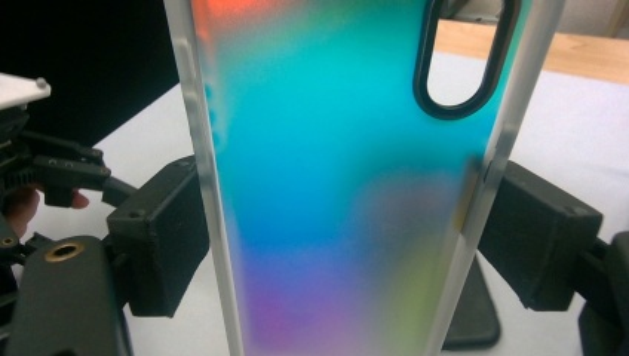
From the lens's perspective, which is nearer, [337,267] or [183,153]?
[337,267]

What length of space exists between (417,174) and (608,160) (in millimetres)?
262

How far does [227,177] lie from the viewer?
0.244 ft

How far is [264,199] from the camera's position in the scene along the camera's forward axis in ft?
0.26

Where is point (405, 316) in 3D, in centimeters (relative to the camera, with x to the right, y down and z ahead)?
(2.8, 4.3, 9.9)

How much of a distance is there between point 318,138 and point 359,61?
18 millimetres

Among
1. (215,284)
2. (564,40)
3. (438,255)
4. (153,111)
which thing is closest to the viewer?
(438,255)

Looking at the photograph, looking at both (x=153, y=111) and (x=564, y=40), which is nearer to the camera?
(x=564, y=40)

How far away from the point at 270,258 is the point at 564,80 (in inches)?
13.84

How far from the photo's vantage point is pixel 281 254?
0.09 m

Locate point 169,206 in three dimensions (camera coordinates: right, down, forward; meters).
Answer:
(-0.032, 0.006, 0.071)

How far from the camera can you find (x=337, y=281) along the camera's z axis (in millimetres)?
91

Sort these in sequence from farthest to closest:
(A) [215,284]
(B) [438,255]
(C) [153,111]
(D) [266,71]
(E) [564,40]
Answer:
(C) [153,111], (E) [564,40], (A) [215,284], (B) [438,255], (D) [266,71]

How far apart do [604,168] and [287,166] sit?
0.28 metres

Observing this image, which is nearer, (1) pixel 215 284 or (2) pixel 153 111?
(1) pixel 215 284

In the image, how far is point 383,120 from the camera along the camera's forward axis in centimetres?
6.8

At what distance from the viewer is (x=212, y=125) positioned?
6.8 centimetres

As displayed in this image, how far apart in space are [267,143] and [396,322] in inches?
2.77

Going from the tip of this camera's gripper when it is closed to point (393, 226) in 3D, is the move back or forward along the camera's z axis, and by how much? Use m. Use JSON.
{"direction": "back", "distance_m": 0.030}

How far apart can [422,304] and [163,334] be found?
239mm

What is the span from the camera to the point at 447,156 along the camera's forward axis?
0.07m

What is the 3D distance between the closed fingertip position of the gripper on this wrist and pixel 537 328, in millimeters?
170

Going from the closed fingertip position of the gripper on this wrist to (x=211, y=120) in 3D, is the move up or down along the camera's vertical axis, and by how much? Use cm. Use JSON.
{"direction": "up", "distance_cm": 1.8}

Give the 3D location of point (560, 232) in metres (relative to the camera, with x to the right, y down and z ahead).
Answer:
(0.053, 0.012, 0.069)

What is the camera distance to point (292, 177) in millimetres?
75

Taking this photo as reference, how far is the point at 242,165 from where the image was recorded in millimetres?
73

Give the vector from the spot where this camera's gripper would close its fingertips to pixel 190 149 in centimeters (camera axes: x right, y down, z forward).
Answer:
(-16.3, -4.2, 29.1)
